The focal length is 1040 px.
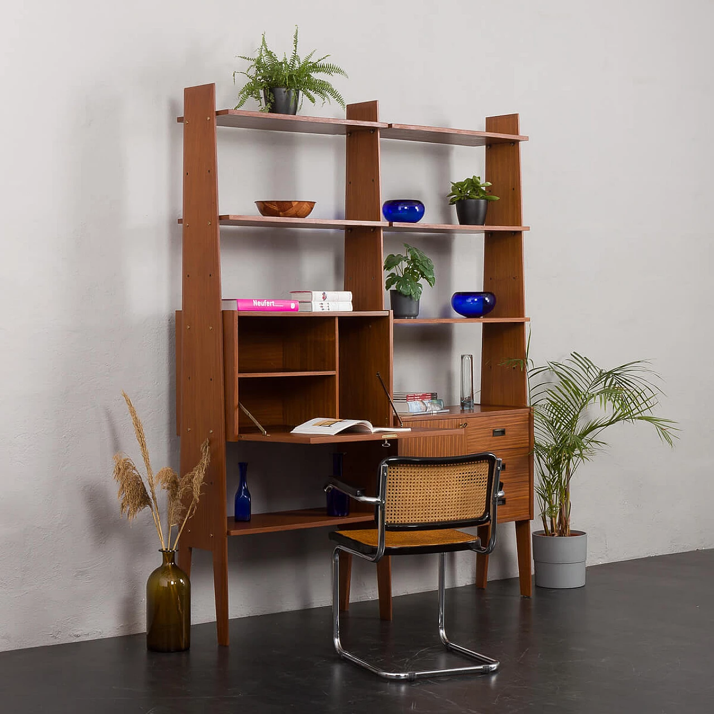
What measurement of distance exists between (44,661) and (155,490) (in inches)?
35.9

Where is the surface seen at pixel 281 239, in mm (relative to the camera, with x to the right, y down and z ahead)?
(-372, -582, 5164)

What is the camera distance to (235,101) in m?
5.03

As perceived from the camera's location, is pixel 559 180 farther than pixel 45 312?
Yes

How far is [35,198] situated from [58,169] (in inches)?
6.6

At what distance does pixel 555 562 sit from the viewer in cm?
560

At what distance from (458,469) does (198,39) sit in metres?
2.42

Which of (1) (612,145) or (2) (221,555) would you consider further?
(1) (612,145)

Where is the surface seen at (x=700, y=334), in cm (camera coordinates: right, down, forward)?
(224, -14, 681)

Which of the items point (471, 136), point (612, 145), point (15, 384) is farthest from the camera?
point (612, 145)

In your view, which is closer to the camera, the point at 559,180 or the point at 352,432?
the point at 352,432

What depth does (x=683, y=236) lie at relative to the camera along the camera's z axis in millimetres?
6719

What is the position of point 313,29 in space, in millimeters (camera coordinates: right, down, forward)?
(-217, -1646, 5234)

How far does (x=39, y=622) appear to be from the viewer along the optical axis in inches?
179

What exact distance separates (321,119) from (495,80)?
5.00 ft

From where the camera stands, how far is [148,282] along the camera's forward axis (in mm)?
4797

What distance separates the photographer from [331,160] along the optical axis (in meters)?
5.31

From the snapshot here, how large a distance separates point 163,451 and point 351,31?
2343 mm

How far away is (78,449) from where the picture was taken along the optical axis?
15.2 feet

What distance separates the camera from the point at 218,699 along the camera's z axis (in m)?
3.83

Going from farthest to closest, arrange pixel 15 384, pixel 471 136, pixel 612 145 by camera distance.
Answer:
pixel 612 145, pixel 471 136, pixel 15 384

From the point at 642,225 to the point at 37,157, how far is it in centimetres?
375

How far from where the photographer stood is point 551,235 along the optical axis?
20.0 feet
